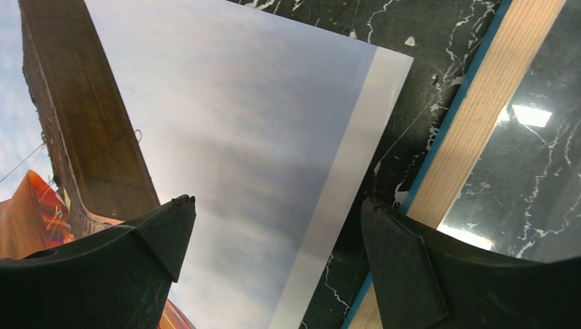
Give me the range from the camera to the point at (425, 256). (Unit: millimetres)

80

How far off is the point at (182, 25) from whoever took this picture (millimetres)?

170

What's the distance from my viewpoint to the point at (202, 262) (millimetres)?

198

